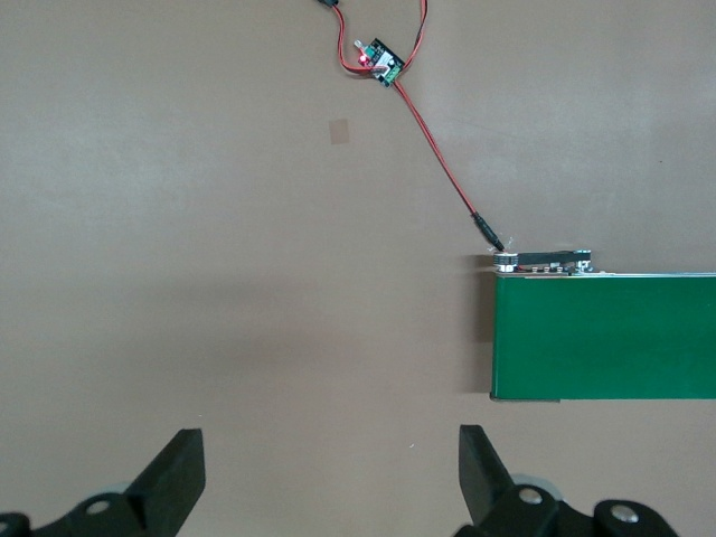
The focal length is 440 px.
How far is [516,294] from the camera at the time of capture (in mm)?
502

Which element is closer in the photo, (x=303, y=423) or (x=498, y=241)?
(x=498, y=241)

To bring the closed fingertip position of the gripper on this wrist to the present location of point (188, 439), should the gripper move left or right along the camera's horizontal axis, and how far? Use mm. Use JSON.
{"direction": "left", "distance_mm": 46}

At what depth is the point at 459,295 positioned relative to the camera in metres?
0.573

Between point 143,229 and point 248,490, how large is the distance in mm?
400

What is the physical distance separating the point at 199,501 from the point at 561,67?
0.769m

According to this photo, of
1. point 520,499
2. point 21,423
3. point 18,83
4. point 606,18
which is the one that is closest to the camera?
point 520,499

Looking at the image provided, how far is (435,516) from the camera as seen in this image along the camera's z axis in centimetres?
62.3

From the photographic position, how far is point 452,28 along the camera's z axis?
1.716 feet

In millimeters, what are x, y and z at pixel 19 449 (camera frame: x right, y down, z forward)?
(-504, 259, 634)

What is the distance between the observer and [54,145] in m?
0.565

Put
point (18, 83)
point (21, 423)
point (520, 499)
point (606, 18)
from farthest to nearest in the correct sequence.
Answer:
point (21, 423), point (18, 83), point (606, 18), point (520, 499)

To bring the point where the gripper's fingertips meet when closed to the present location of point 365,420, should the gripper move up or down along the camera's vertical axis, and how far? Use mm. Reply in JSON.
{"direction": "down", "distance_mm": 143}

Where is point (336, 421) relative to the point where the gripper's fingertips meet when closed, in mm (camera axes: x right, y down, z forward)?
(-25, 145, 443)

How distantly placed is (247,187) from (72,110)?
249 mm

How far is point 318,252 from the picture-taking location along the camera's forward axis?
1.878 ft

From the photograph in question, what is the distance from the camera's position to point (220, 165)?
1.839ft

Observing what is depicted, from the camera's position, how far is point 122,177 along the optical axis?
568 millimetres

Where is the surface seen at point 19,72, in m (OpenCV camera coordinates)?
(-0.438, -0.258, 0.552)

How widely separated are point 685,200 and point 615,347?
213 mm

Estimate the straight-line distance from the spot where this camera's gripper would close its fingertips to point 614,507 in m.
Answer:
0.095

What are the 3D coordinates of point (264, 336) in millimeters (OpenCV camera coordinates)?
(-133, 86, 593)

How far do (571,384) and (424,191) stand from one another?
29.3cm

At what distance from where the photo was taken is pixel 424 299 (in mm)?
576

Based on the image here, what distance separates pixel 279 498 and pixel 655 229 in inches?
24.88
